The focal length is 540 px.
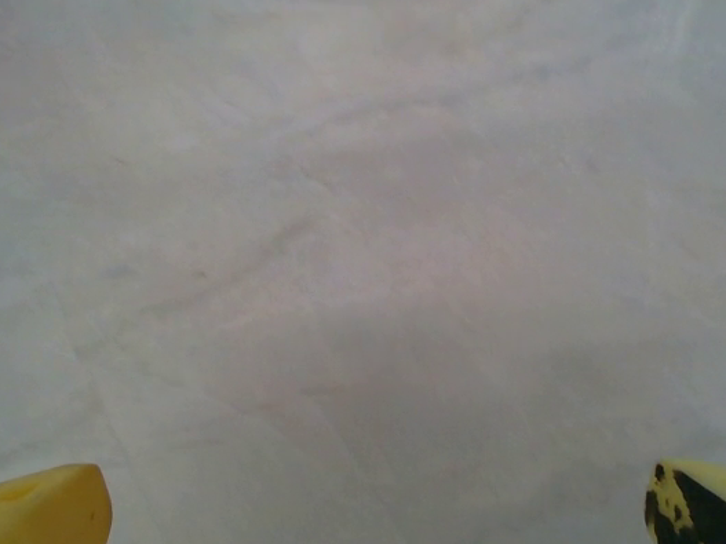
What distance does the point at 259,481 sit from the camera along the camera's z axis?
0.156 metres

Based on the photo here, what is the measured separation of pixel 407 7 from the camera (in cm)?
27.6

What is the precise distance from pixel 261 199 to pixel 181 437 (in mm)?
96

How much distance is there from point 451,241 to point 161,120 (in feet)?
0.486

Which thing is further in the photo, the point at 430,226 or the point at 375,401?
the point at 430,226

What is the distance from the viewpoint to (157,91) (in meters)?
0.263

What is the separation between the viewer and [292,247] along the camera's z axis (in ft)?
0.660

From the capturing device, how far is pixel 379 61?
0.255 meters

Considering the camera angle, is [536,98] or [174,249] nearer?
[174,249]

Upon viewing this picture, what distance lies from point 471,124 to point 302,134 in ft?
0.235

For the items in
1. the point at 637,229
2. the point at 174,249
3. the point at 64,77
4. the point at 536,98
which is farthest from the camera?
the point at 64,77

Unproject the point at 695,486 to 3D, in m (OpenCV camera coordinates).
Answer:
(0.049, 0.032, 0.078)

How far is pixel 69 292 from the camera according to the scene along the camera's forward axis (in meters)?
0.202

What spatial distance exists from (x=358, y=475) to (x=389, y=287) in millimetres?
64

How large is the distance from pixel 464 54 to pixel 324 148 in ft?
0.271

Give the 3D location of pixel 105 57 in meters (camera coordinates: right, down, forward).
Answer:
(-0.134, -0.112, 0.284)

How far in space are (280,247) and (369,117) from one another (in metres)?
0.074

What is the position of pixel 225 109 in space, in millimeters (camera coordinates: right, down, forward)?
(-63, -74, 249)

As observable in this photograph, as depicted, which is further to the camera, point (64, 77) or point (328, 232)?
point (64, 77)

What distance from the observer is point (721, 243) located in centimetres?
18.1

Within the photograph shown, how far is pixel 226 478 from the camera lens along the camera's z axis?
0.516 ft

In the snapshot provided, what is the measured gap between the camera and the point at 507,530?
14.1 cm

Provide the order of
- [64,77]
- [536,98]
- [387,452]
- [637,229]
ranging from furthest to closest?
[64,77] > [536,98] > [637,229] > [387,452]
